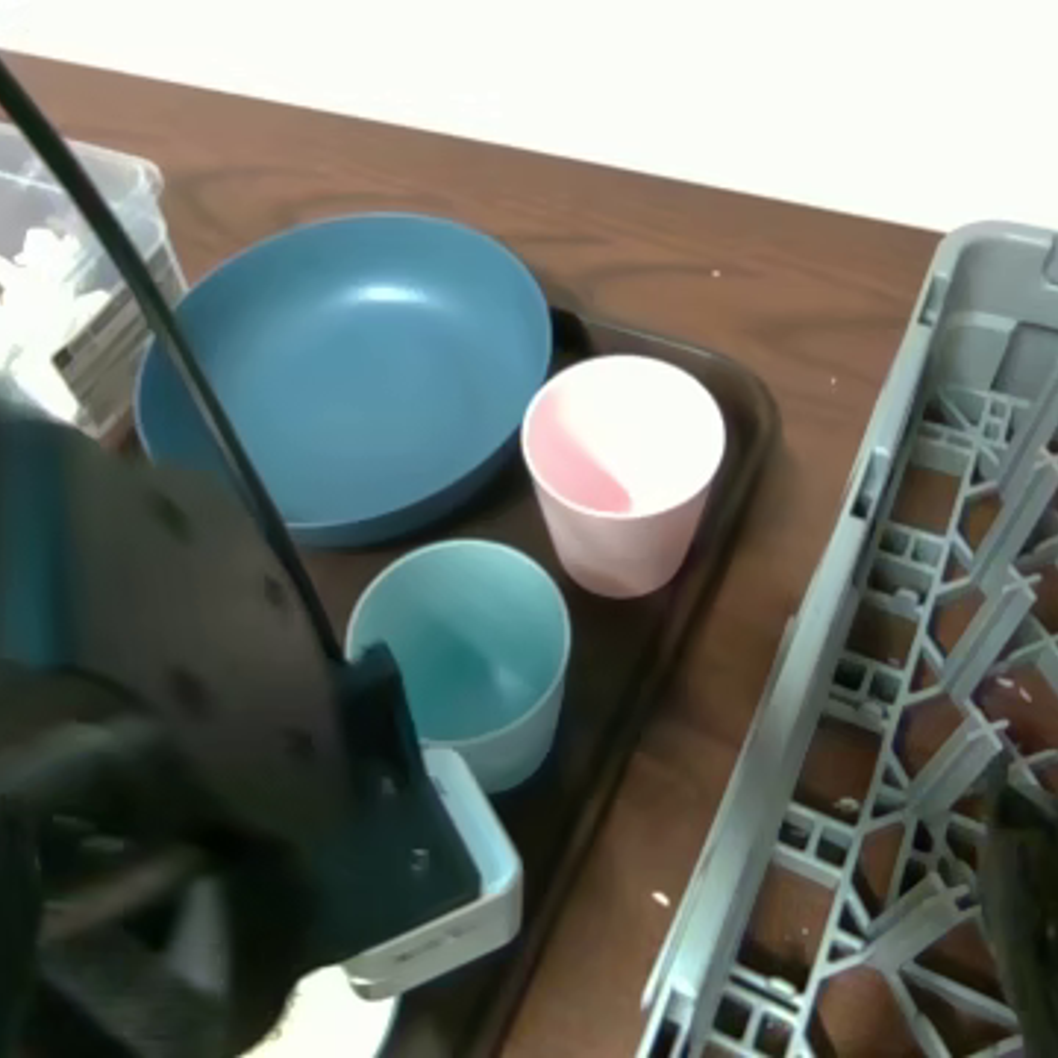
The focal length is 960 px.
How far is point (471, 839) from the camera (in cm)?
20.3
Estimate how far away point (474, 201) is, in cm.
58.3
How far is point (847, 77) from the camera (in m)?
0.48
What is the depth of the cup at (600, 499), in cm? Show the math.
Physical span ~ 9.4 cm
Endpoints: (572, 578), (652, 360)
Apparent span = sqrt((652 - 572)**2 + (578 - 360)**2) = 232 px
Depth = focal length * physical span / apparent span = 960 * 9.4 / 232 = 38.9 cm
